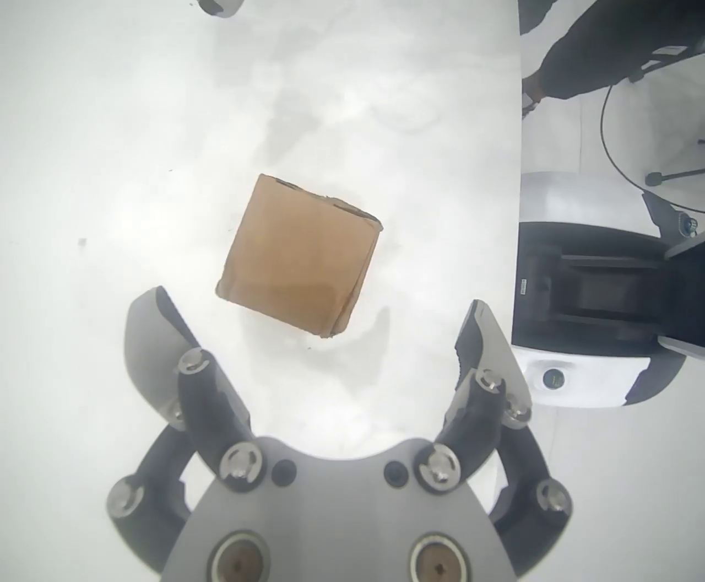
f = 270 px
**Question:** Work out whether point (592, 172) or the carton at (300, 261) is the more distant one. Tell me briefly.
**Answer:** Point (592, 172) is further.

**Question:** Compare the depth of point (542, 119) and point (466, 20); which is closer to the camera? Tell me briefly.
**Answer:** The closer one is point (466, 20).

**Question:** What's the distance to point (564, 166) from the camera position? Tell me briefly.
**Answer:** The camera is 102.2 centimeters from point (564, 166).

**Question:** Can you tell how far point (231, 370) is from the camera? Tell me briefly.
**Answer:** Estimated at 24.2 centimeters.

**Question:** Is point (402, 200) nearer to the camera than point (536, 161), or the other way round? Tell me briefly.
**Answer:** Point (402, 200) is closer.

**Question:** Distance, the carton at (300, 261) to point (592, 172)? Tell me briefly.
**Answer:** Just about 145.5 centimeters.

